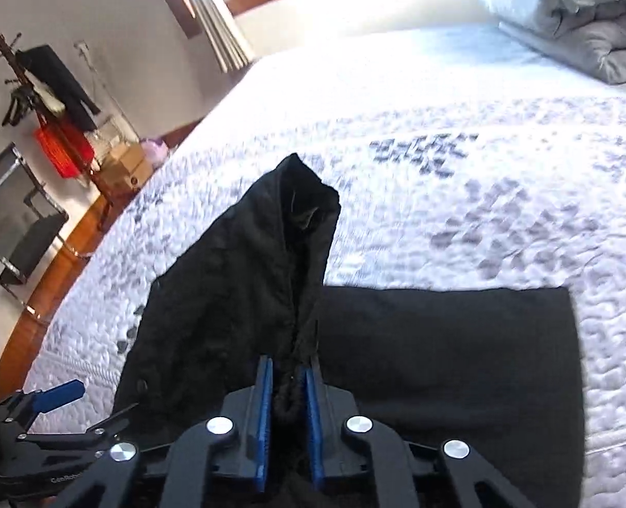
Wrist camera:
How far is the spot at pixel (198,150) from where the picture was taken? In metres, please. Around 0.772 meters
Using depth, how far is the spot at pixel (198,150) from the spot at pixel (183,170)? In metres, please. Around 0.103 meters
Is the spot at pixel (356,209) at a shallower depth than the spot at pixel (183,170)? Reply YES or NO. YES
